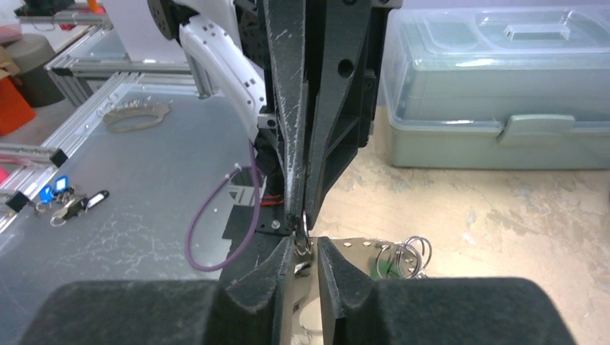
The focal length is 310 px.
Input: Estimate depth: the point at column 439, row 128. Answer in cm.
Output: 47.8 centimetres
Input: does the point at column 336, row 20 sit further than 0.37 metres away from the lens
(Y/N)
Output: N
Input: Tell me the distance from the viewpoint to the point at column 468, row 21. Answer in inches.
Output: 19.3 inches
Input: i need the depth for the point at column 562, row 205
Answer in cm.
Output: 50.5 centimetres
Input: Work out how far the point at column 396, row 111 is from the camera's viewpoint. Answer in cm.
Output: 49.4 centimetres
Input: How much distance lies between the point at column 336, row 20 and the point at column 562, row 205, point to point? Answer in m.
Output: 0.548 metres
